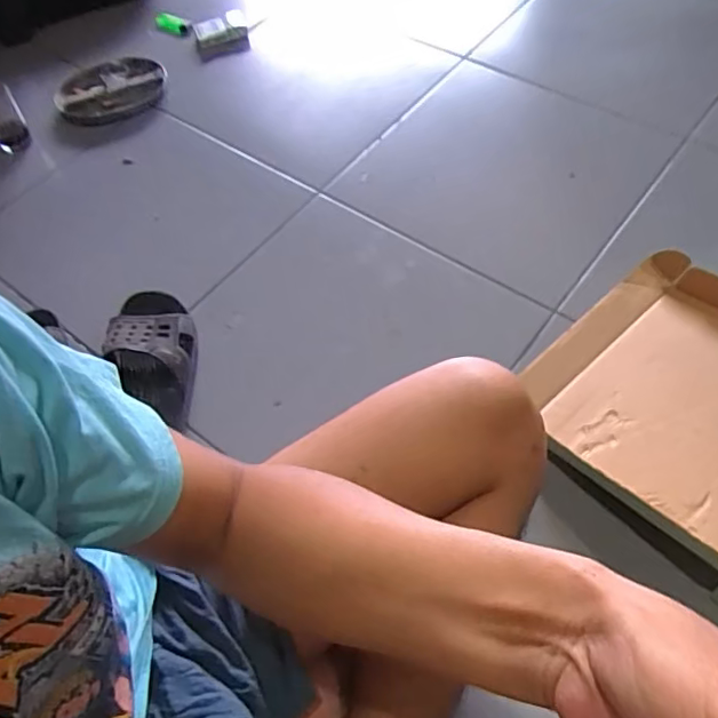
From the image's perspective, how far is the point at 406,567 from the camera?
30.4cm

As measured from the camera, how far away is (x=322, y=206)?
947mm

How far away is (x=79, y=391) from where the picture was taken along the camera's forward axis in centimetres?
30.4

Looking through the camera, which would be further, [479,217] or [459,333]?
[479,217]

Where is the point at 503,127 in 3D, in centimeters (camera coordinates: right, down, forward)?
(23.1, -37.0, 102.4)

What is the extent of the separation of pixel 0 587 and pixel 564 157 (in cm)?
97.3

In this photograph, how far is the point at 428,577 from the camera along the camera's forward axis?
296mm

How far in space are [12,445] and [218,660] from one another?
0.293 metres

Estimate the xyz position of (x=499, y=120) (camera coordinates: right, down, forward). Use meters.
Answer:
(0.225, -0.383, 1.027)

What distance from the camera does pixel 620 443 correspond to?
0.707 meters

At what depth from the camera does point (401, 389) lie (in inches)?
21.82

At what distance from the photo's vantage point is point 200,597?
0.490 m

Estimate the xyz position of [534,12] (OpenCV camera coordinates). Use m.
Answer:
(0.332, -0.656, 1.210)

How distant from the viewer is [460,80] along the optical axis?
107.1 centimetres

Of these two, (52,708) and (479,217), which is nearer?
(52,708)

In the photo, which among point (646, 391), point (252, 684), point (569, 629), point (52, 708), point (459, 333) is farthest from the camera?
point (459, 333)

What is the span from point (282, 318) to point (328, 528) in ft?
1.794

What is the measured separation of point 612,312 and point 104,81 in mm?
930

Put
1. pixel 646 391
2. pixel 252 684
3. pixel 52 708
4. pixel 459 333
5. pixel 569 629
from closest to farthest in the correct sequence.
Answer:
pixel 569 629 < pixel 52 708 < pixel 252 684 < pixel 646 391 < pixel 459 333

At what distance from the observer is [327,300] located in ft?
2.839

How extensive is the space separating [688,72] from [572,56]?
0.700ft

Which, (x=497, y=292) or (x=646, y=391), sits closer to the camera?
(x=646, y=391)

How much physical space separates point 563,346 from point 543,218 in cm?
30.4
